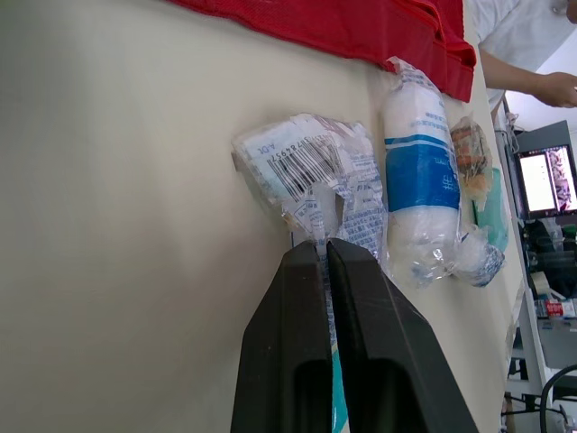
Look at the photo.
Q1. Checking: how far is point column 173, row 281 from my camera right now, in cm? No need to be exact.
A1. 8 cm from the camera.

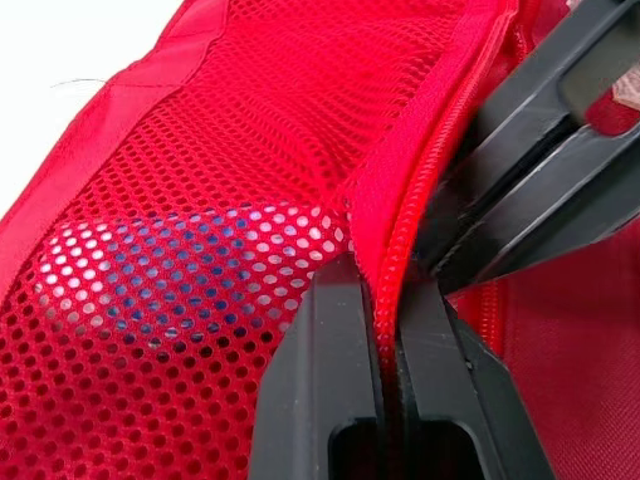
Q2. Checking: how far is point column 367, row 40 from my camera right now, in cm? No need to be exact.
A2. 14 cm from the camera.

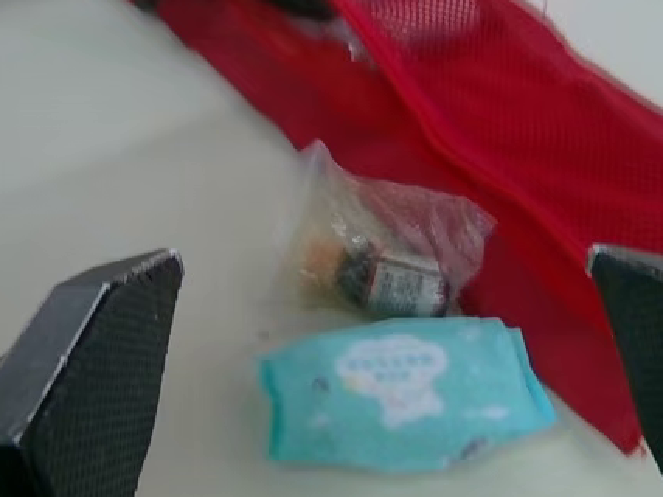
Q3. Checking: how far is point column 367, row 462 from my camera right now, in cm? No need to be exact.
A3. 21 cm from the camera.

